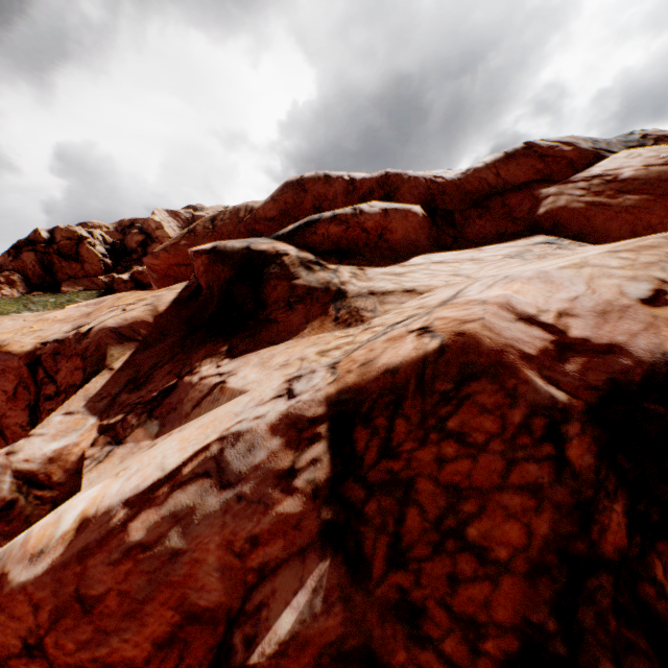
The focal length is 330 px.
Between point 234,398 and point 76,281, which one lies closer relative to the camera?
point 234,398

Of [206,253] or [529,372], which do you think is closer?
[529,372]

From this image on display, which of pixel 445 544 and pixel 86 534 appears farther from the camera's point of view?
pixel 86 534

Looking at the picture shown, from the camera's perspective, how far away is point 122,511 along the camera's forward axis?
5.09m

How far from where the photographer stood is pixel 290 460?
5355 mm

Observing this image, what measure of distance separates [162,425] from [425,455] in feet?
28.1

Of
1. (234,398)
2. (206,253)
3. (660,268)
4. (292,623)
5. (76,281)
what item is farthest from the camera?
(76,281)

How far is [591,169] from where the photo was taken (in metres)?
15.6

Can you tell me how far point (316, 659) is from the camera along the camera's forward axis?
12.7ft

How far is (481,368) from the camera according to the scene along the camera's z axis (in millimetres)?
4707

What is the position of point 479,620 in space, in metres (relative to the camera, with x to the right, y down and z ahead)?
(1.58, 3.11, 3.63)

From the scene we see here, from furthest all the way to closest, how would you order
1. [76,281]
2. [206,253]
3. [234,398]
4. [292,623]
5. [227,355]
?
[76,281] → [206,253] → [227,355] → [234,398] → [292,623]

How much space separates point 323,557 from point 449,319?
13.8 feet

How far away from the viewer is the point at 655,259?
5.98 m

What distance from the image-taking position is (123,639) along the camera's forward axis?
4.62m

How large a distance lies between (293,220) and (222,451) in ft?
52.1

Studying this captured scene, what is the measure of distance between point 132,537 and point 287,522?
88.3 inches

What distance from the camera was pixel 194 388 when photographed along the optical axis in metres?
10.1

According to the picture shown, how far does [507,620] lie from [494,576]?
38cm

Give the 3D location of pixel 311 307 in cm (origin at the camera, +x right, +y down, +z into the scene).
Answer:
(-76, -91, 1137)

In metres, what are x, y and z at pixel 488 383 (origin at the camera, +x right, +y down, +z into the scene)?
(2.12, 0.68, 4.56)

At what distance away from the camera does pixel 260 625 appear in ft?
13.8

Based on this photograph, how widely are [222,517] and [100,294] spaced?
2624 inches
